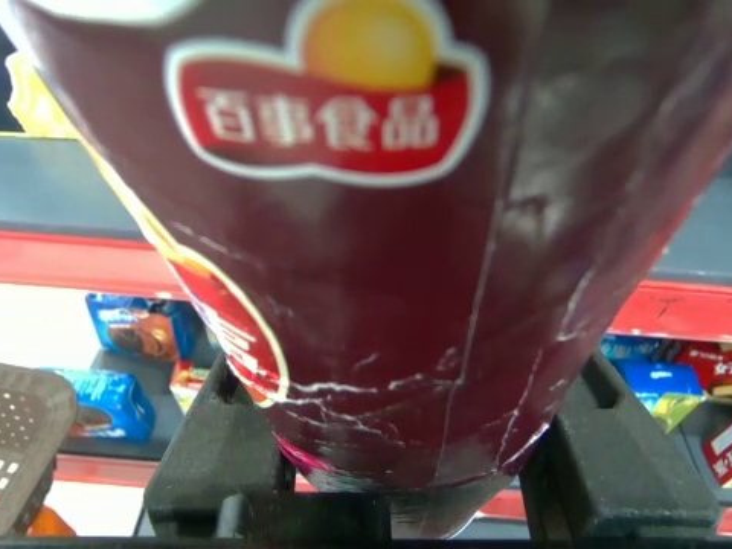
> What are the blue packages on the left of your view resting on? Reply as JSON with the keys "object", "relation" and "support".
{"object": "blue packages", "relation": "on", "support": "shelf"}
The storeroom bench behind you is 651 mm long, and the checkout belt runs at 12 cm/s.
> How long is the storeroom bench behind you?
651 mm
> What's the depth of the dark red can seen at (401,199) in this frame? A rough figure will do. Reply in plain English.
The camera depth at the dark red can seen at (401,199) is 0.04 meters.
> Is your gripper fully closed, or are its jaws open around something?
open around something
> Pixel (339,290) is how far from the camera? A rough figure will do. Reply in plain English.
The distance between the lens and pixel (339,290) is 0.05 meters.
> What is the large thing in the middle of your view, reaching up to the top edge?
a creased dark red snack package
